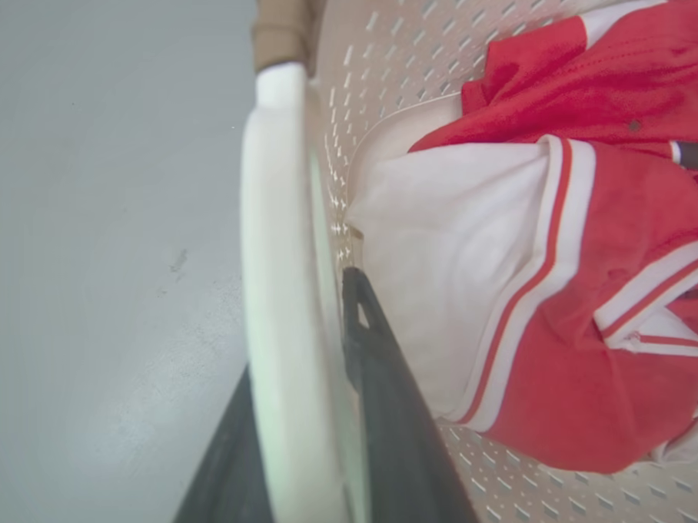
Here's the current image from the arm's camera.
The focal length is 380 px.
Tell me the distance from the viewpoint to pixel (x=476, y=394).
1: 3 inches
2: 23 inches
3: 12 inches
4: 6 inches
4
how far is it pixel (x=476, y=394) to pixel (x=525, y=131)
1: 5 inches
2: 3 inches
1
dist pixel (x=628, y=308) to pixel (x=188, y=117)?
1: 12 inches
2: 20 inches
1
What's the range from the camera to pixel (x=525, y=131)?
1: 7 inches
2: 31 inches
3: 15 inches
1
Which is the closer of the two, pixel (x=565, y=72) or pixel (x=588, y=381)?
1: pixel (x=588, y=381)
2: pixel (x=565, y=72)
1
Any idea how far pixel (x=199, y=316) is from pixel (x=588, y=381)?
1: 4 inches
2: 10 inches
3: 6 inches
2
